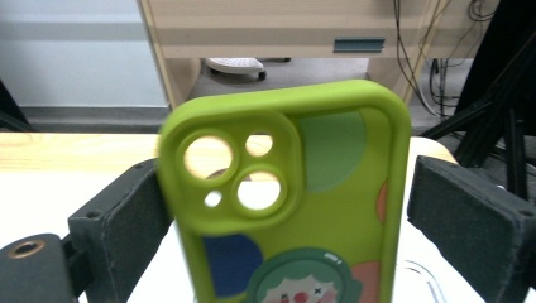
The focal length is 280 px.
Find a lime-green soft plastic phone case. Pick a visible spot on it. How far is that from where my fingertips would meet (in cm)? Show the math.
Where the fingertips would meet: pixel (288, 167), depth ≈ 11.2 cm
Lime-green soft plastic phone case: pixel (288, 219), depth ≈ 8.4 cm
Ahead = object depth − fingertip depth = 8.4 − 11.2 = -2.8 cm
Right of the fingertips ≈ -0.2 cm
Down from the fingertips ≈ 1.4 cm
Distance = √(ahead² + right² + down²) = √((-2.8)² + (-0.2)² + 1.4²) = 3.1 cm
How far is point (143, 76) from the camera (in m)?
1.32
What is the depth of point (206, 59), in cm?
180.2
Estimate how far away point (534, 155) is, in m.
1.22
